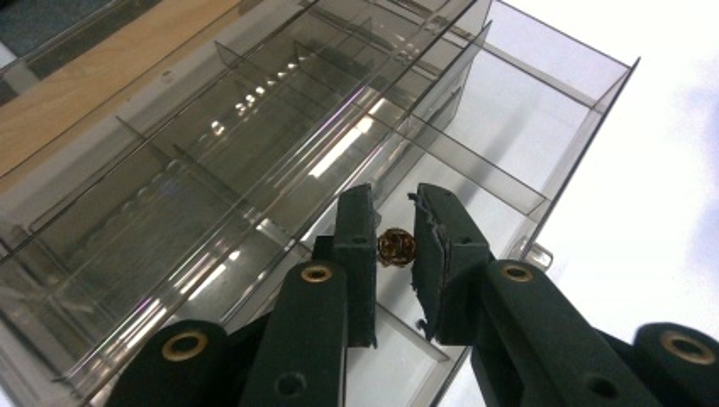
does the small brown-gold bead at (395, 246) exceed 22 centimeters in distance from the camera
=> no
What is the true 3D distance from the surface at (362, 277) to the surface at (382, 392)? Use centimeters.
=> 14.1 centimeters
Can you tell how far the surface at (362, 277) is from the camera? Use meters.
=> 0.076 meters
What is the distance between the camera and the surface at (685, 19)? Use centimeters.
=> 30.6 centimeters
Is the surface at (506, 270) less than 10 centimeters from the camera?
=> yes
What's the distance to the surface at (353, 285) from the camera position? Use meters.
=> 0.076 meters
